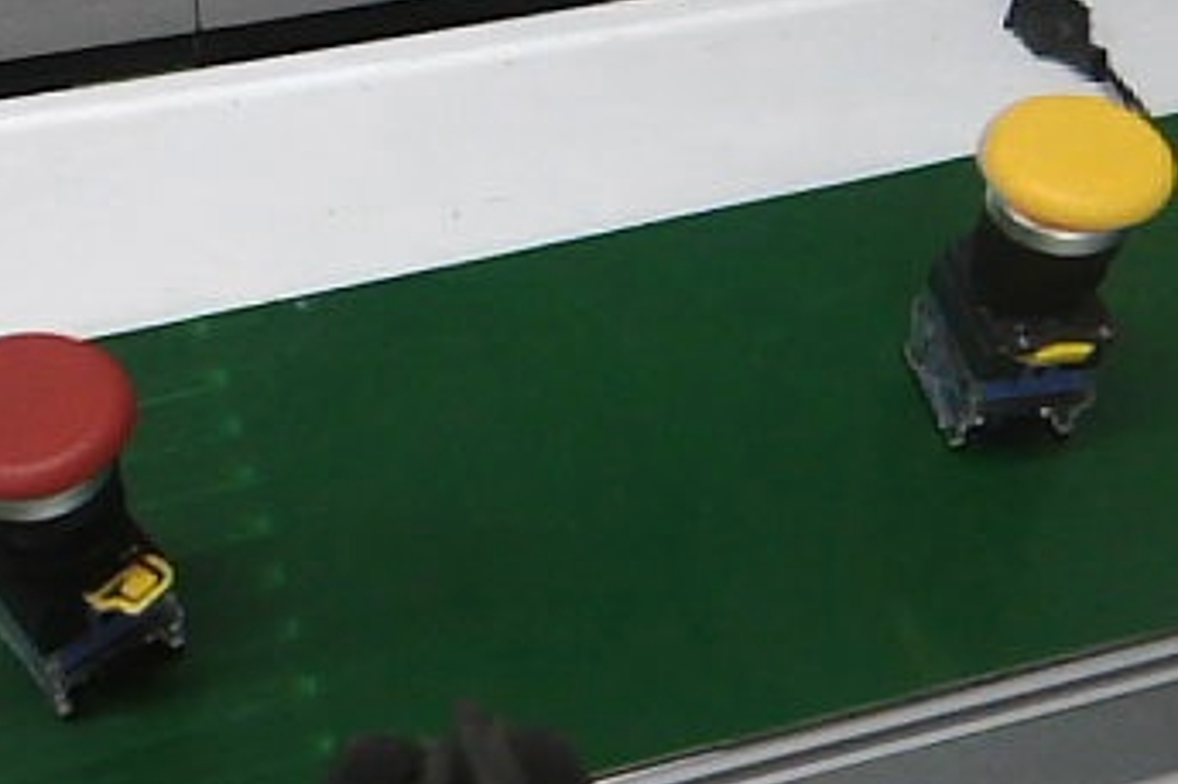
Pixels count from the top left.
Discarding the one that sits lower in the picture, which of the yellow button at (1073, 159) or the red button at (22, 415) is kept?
The yellow button.
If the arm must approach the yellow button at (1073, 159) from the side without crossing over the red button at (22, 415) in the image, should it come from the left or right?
Right.
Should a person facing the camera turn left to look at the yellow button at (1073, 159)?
Yes.
